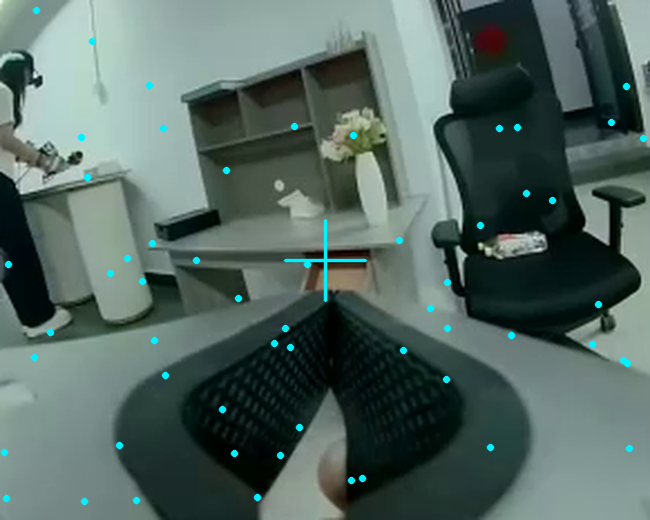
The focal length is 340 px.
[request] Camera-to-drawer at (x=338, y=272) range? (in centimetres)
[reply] 101 centimeters.
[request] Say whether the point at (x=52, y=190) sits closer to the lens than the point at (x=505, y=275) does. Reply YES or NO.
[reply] NO.
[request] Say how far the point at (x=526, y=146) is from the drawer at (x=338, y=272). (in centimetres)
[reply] 88 centimeters.
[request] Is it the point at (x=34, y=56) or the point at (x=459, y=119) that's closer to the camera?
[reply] The point at (x=459, y=119).
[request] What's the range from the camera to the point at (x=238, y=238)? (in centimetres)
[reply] 119 centimeters.
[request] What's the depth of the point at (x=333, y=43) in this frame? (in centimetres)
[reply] 100 centimeters.
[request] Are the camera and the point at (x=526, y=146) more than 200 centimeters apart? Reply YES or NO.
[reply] NO.
